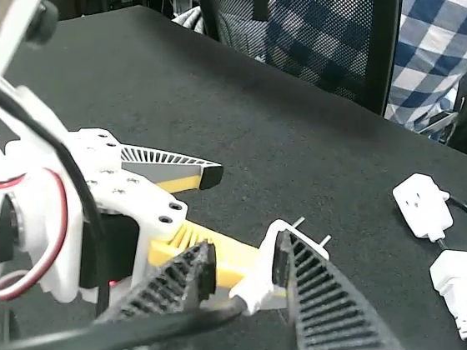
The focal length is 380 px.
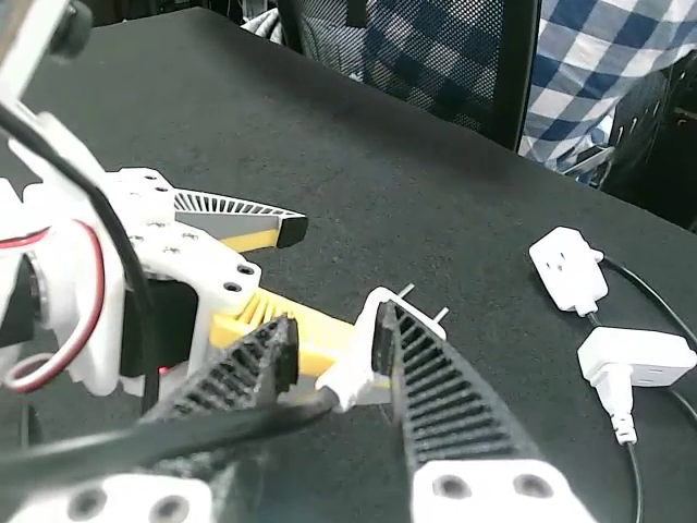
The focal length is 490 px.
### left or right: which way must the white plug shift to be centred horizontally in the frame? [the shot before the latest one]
Left.

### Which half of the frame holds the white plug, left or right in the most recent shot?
Right.

